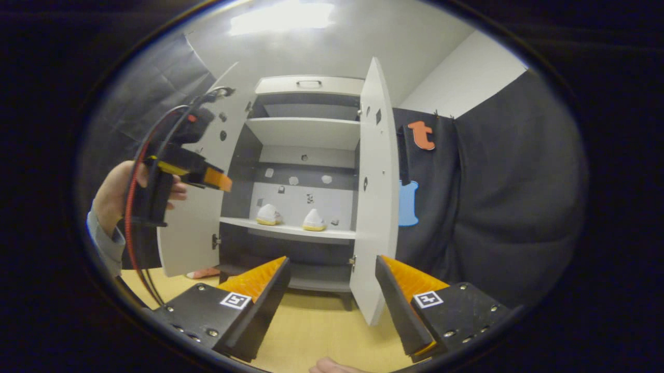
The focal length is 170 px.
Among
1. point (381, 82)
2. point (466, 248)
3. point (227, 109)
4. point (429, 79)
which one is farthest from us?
point (429, 79)

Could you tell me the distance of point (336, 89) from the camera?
590mm

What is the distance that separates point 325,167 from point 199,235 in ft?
2.09

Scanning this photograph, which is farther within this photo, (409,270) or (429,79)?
(429,79)

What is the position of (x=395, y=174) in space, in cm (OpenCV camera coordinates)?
(9.8, -2.9, 24.7)

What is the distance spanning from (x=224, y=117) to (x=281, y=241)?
620 millimetres

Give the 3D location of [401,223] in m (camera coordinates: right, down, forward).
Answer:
(0.416, 0.224, 0.937)

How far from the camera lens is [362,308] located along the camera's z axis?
0.891 feet

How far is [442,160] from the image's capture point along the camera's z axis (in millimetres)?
977

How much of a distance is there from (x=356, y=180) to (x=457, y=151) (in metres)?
0.93

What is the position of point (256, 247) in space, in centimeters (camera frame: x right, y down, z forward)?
(-36.3, 30.3, 68.3)

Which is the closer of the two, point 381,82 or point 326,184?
point 381,82

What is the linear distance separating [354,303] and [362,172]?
0.52m

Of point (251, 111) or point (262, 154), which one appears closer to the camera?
point (251, 111)

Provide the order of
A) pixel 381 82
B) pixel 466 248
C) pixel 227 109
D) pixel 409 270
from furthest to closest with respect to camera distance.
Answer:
pixel 466 248, pixel 227 109, pixel 381 82, pixel 409 270

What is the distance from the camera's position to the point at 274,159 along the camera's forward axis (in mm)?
799

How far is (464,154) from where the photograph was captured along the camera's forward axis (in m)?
0.92

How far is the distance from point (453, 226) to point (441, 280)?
469mm

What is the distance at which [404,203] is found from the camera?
0.96m

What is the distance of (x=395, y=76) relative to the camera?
1579mm

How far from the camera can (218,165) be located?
0.43 metres

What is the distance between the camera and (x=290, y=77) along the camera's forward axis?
0.59 meters

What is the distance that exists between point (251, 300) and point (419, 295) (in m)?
0.09
